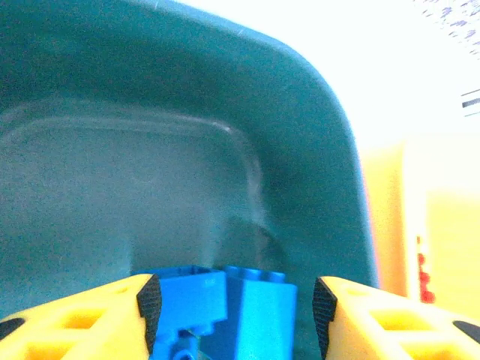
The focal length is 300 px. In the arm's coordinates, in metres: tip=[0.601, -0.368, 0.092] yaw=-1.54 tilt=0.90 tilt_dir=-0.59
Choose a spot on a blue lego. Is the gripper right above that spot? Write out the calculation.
Blue lego: pixel (193, 295)
Where the gripper would land: (192, 282)
Gap right in the picture ~ 0.001 m
Gap up in the picture ~ -0.006 m
Picture right, in the arm's axes = (cos(yaw), sin(yaw)) = (cos(-1.54), sin(-1.54)) = (0.031, -1.000)
Picture up, in the arm's axes = (-sin(yaw), cos(yaw)) = (1.000, 0.031)
Move = gap right * picture right + gap up * picture up = 0.001 * (0.031, -1.000) + (-0.006) * (1.000, 0.031) = (-0.006, -0.001) m
Goal = tip + move = (0.601, -0.368) + (-0.006, -0.001) = (0.595, -0.369) m
Length of the move = sqrt((-0.006)**2 + (-0.001)**2) = 0.006 m
Lined up (within 0.02 m)? 0.006 < 0.02, so yes
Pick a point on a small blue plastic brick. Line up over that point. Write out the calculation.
Small blue plastic brick: pixel (257, 330)
Where the gripper would land: (192, 282)
Gap right in the picture ~ 0.032 m
Gap up in the picture ~ -0.022 m
Picture right, in the arm's axes = (cos(yaw), sin(yaw)) = (cos(-1.54), sin(-1.54)) = (0.031, -1.000)
Picture up, in the arm's axes = (-sin(yaw), cos(yaw)) = (1.000, 0.031)
Move = gap right * picture right + gap up * picture up = 0.032 * (0.031, -1.000) + (-0.022) * (1.000, 0.031) = (-0.021, -0.033) m
Goal = tip + move = (0.601, -0.368) + (-0.021, -0.033) = (0.580, -0.401) m
Length of the move = sqrt((-0.021)**2 + (-0.033)**2) = 0.039 m
Lined up before the move (within 0.02 m)? 0.039 >= 0.02, so no
